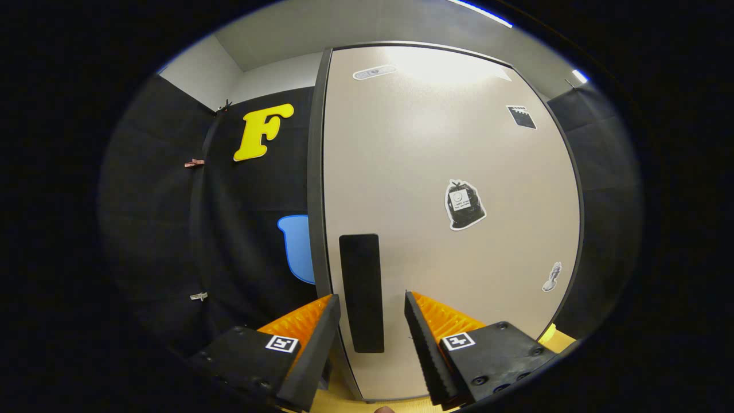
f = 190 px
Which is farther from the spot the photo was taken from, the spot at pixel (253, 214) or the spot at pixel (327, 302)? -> The spot at pixel (253, 214)
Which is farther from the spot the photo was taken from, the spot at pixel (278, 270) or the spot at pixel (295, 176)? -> The spot at pixel (278, 270)
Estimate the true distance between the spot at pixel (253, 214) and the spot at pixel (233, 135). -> 17.3 in
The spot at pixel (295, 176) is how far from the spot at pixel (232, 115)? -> 23.8 in
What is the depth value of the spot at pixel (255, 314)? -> 23.4 in
